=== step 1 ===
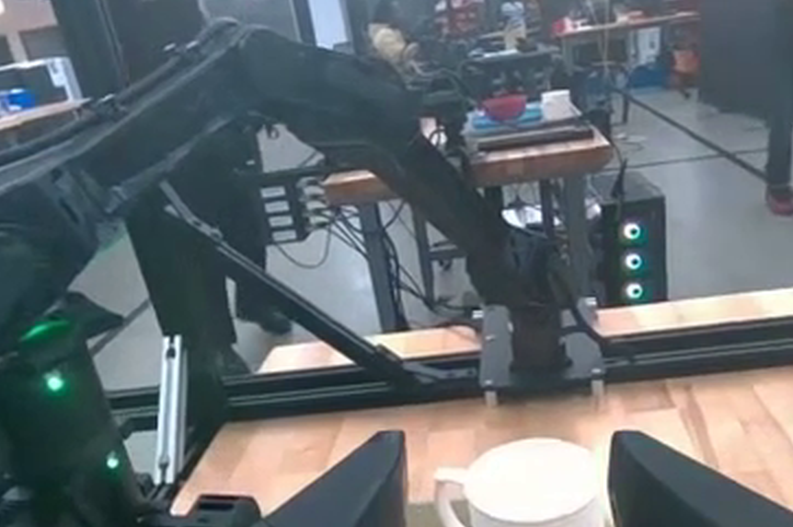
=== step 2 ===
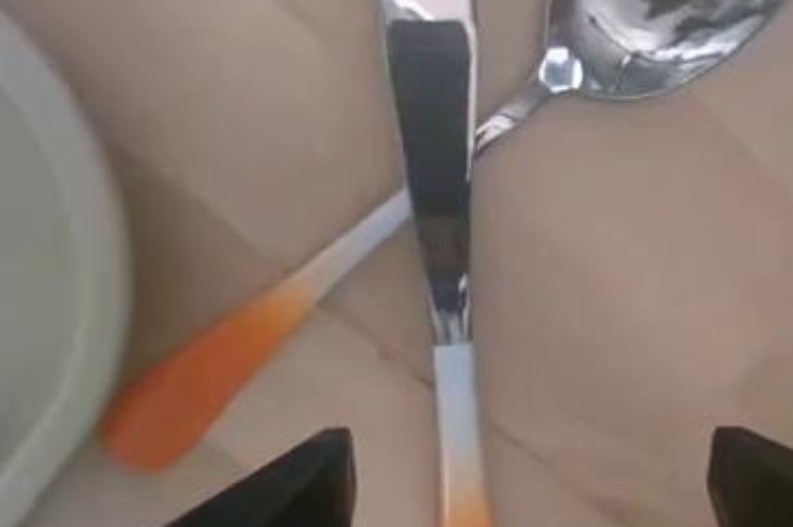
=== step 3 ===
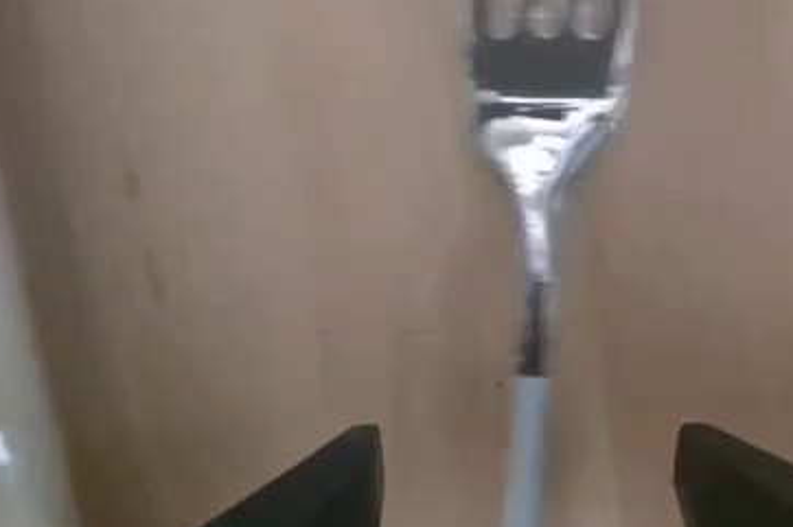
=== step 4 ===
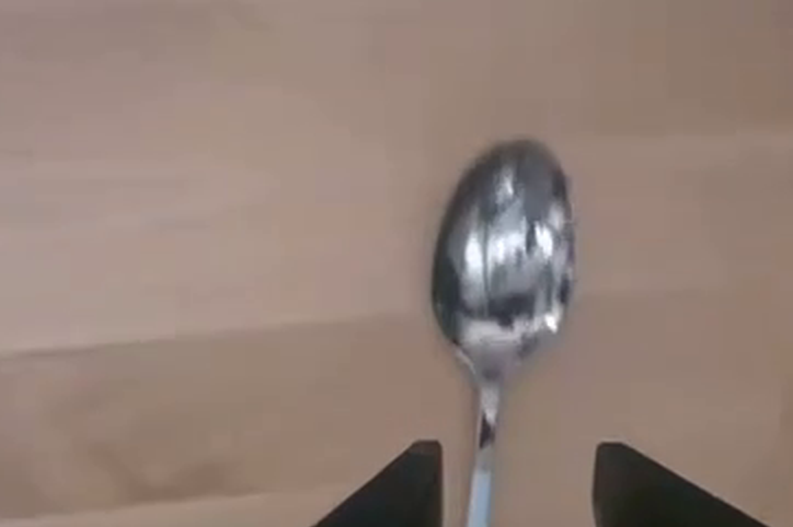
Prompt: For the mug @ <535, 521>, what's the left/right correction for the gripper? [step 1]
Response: Roughly 3.6 centimetres to the right.

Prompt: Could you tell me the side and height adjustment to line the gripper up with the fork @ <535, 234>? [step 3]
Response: Move 0.3 centimetres to the right and 3.1 centimetres up.

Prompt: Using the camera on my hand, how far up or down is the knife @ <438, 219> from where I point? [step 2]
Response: Target offset 2.6 centimetres up.

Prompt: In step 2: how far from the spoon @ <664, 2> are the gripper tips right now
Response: I'd put it at 10.6 centimetres.

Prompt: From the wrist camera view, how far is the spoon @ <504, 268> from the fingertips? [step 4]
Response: The fingertips are 9.5 centimetres from the spoon @ <504, 268>.

